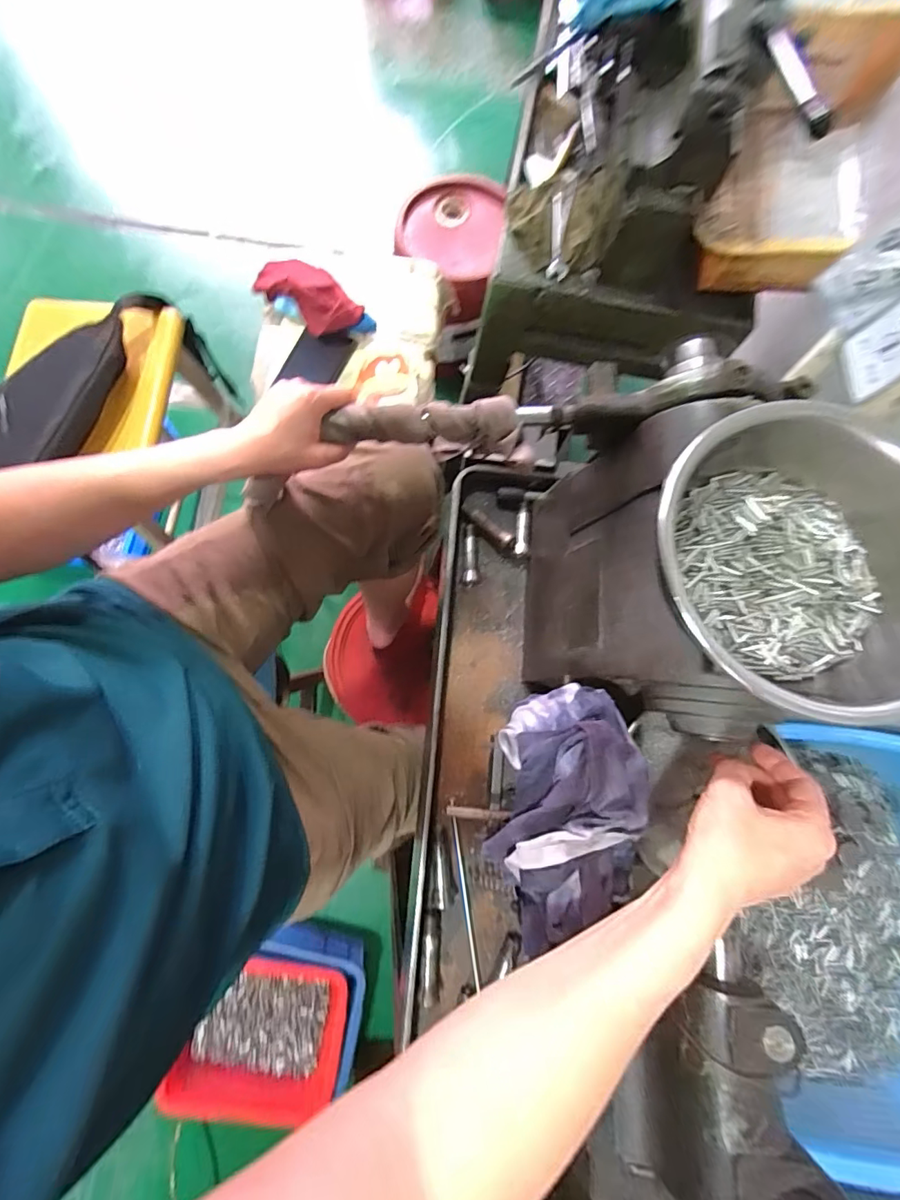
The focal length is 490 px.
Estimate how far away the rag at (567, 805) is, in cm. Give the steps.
Endpoints: (570, 683), (534, 959)
Actual size ≈ 20.1 cm
Size in pixels = √((570 − 534)² + (959 − 683)²) = 278 px
Depth = focal length × actual size / size in pixels = 490 × 20.1 / 278 = 35.4 cm
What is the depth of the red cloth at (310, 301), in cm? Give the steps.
Endpoints: (265, 263), (354, 328)
Actual size ≈ 15.5 cm
Size in pixels = √((354 − 265)² + (328 − 263)²) = 110 px
Depth = focal length × actual size / size in pixels = 490 × 15.5 / 110 = 69.0 cm
